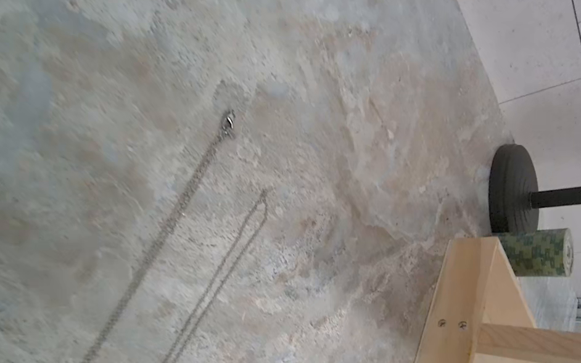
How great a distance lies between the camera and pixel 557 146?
0.508 meters

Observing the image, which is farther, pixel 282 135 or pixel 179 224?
pixel 282 135

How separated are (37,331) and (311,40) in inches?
7.31

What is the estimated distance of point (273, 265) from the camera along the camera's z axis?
19.8cm

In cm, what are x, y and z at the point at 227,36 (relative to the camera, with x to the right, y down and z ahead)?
(-2.8, -5.8, 19.7)

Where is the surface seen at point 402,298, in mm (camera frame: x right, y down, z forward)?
(77, 78, 281)

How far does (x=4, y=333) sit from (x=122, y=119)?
7.8 centimetres

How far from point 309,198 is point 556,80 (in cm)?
36.6

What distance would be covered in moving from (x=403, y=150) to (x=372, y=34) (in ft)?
0.241

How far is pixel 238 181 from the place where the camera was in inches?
7.47

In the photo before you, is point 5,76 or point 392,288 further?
point 392,288

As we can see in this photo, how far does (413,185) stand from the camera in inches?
12.09

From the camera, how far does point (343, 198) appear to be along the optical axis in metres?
0.245

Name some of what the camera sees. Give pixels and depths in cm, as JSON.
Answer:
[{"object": "jewelry display stand", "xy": [459, 284], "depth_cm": 30.7}]

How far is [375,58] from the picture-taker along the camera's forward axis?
284mm

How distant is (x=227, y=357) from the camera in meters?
0.172

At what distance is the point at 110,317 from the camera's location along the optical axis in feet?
0.459

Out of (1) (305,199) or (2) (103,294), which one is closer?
(2) (103,294)
